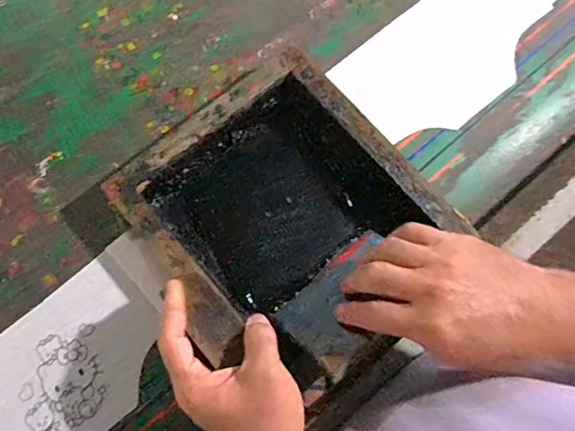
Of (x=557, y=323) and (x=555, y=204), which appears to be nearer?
(x=557, y=323)

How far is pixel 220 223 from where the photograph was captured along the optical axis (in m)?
0.511

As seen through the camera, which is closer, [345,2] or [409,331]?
[409,331]

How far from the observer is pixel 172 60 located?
1.810ft

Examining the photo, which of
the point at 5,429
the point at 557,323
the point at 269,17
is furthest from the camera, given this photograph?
the point at 269,17

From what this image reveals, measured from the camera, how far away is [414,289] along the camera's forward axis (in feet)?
1.260

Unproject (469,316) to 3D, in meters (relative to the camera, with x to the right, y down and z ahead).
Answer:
(0.126, 0.070, 0.366)

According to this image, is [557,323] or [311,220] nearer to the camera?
[557,323]

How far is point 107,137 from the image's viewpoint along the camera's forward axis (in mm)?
531

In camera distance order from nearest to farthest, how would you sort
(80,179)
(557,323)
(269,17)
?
1. (557,323)
2. (80,179)
3. (269,17)

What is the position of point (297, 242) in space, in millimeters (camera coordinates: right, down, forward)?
(10, 27, 512)

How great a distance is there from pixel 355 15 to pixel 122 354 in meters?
0.433

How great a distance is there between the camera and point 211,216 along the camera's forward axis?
509mm

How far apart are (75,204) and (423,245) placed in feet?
1.122

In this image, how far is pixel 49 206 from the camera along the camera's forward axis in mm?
513

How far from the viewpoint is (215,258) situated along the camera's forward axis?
0.499 metres

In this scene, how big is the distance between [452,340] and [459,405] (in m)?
0.053

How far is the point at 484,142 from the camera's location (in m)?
0.552

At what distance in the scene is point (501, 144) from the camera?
0.543 metres

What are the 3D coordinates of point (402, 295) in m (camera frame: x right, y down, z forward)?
(0.085, 0.060, 0.387)

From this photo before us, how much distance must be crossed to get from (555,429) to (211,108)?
0.374 metres

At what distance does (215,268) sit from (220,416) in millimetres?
153

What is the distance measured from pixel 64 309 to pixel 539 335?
0.408 meters
